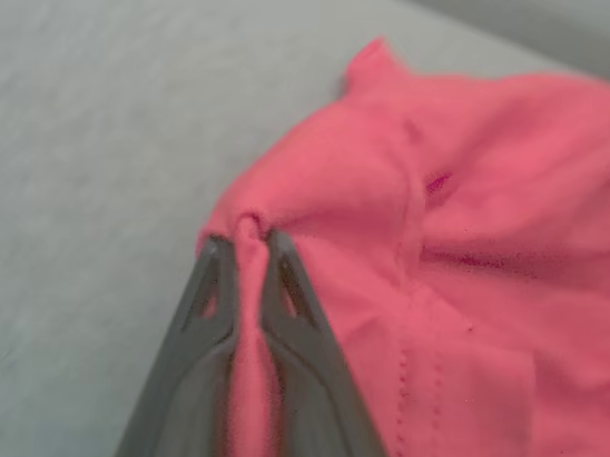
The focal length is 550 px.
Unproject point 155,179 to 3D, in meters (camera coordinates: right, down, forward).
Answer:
(-0.051, -0.017, 0.180)

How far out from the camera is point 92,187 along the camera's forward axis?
168mm

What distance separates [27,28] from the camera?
0.614ft

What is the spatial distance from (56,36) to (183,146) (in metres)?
0.065

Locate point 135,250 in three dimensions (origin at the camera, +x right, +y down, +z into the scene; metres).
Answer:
(-0.052, 0.007, 0.164)

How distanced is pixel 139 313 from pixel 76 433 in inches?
1.43

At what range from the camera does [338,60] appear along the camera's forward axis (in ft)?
0.858

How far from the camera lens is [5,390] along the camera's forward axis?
0.430 feet

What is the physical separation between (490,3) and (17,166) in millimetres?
431

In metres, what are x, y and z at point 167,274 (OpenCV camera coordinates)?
(-0.043, 0.014, 0.166)

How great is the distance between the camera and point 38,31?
7.45 inches

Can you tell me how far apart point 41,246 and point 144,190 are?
38mm

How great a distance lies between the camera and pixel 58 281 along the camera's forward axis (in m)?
0.149

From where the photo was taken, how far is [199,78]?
0.213 m

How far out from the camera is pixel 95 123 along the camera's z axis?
0.180 metres

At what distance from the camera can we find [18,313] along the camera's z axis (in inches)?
5.52

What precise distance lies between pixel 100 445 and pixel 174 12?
176 mm

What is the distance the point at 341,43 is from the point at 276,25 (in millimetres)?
35
